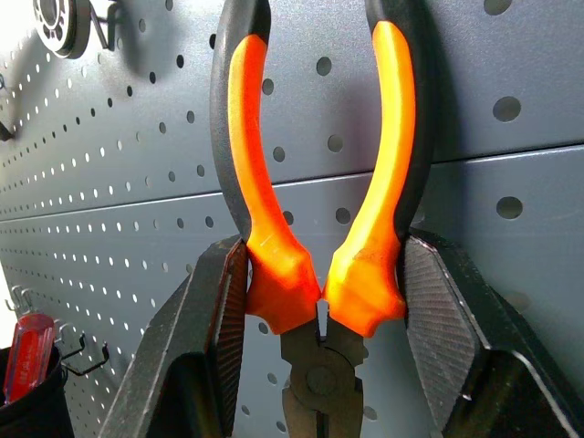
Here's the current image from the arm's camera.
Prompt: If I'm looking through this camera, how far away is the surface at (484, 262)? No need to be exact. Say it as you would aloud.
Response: ten centimetres

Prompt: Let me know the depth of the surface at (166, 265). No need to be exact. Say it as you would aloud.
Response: twenty-one centimetres

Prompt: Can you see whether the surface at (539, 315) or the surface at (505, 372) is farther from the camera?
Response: the surface at (539, 315)

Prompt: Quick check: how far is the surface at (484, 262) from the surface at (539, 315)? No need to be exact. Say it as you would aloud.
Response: two centimetres

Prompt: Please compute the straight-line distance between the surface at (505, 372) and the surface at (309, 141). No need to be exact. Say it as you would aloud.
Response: ten centimetres

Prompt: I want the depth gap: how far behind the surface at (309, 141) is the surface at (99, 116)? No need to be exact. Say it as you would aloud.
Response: nine centimetres

